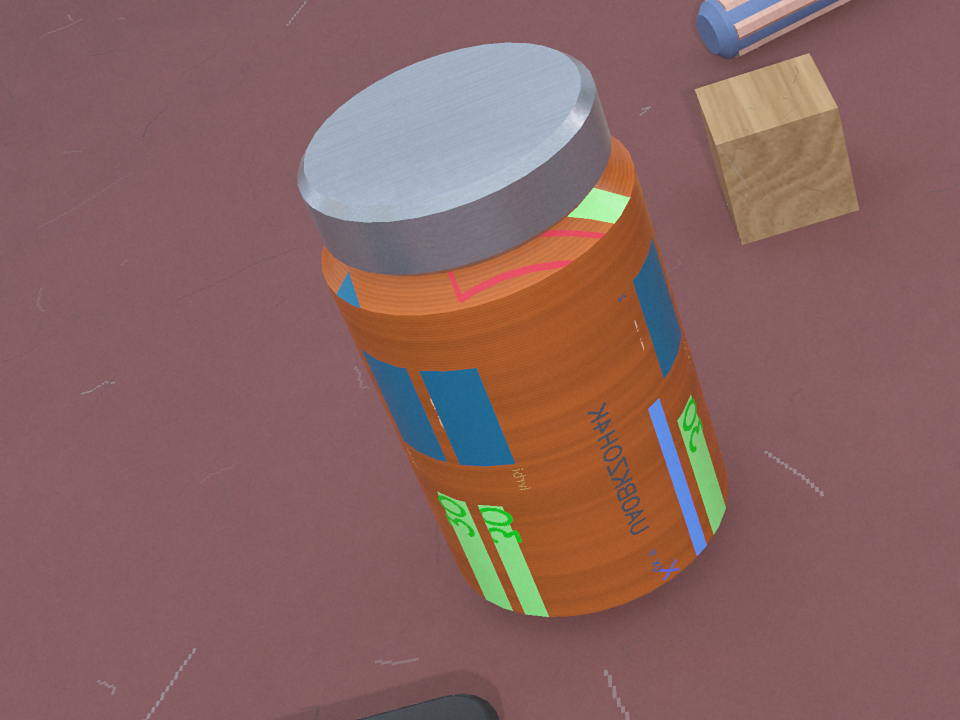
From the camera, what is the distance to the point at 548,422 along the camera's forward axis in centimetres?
28.2

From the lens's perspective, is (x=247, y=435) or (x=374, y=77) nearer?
(x=247, y=435)

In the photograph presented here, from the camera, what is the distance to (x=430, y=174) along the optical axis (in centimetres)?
26.4

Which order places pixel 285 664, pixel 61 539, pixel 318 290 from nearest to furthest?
pixel 285 664
pixel 61 539
pixel 318 290

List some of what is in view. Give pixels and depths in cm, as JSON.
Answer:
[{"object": "block", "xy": [778, 148], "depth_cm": 38.6}]

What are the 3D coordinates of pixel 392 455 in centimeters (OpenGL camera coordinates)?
(-2.1, -2.3, -38.0)

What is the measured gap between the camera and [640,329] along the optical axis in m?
0.28

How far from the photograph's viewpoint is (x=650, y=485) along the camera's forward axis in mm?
298

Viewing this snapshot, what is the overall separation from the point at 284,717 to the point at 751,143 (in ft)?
0.58

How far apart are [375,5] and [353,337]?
33.0 centimetres

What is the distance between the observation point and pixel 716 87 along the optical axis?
0.41 m

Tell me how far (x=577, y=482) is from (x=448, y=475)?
0.081 feet

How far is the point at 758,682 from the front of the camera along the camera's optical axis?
293 mm

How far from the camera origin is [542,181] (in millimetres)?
261

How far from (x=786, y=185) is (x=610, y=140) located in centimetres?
12.4

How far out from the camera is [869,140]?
42.0cm

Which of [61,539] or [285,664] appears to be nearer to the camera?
[285,664]

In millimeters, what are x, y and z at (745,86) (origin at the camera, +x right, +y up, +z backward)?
(67, 69, -402)
